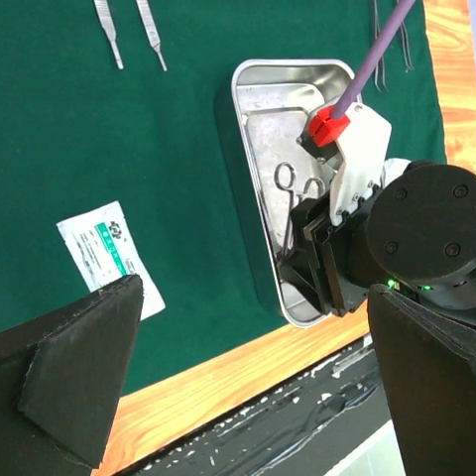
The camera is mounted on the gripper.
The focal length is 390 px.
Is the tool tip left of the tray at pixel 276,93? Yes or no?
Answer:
yes
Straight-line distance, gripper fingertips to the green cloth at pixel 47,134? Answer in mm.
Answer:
It measures 212 mm.
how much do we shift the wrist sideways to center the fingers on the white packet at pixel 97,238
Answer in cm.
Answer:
About 11.8 cm to the left, I think.
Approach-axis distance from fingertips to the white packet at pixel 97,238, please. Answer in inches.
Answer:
About 4.0 in, forward only.
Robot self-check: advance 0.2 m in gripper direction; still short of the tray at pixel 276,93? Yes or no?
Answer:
yes
